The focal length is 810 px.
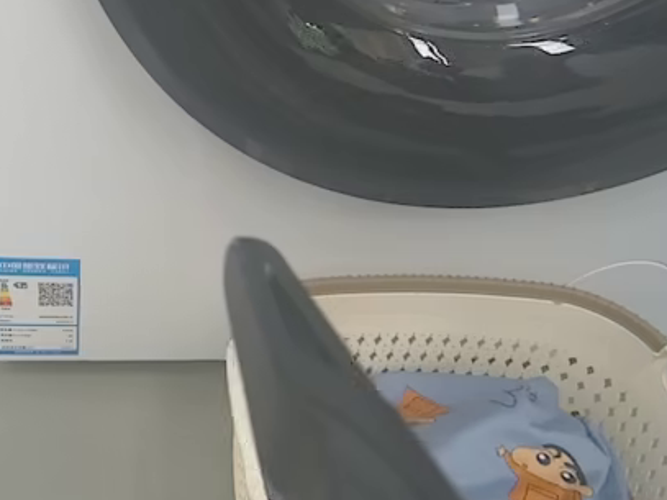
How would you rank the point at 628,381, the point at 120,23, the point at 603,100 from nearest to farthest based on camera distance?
the point at 120,23 → the point at 603,100 → the point at 628,381

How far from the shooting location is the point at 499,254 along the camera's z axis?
2.073ft

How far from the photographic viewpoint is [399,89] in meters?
0.472

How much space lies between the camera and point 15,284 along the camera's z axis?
53.6 cm

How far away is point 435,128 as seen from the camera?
1.608 feet

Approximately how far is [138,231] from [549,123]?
25.3 cm

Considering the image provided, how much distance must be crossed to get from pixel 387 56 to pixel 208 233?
16.8 cm

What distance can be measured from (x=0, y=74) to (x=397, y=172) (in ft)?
0.780

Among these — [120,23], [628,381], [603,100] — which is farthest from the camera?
[628,381]

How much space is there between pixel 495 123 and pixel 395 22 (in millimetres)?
80

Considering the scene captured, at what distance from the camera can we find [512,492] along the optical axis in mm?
530

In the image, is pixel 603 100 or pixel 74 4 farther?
pixel 603 100

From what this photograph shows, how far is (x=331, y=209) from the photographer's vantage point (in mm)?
559

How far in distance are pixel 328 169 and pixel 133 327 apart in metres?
0.206

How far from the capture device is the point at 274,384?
0.295ft

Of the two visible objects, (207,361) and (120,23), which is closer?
(120,23)

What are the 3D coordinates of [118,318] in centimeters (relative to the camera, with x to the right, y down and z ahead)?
(-15.3, 5.4, 58.6)

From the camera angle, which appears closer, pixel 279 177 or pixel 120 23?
pixel 120 23

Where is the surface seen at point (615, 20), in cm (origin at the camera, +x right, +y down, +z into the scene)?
(15.3, -13.0, 50.0)

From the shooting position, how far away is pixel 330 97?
1.514 ft

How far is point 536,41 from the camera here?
1.641 feet

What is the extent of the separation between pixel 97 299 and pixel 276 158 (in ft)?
0.600

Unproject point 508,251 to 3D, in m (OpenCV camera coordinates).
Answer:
(0.116, -0.001, 0.632)
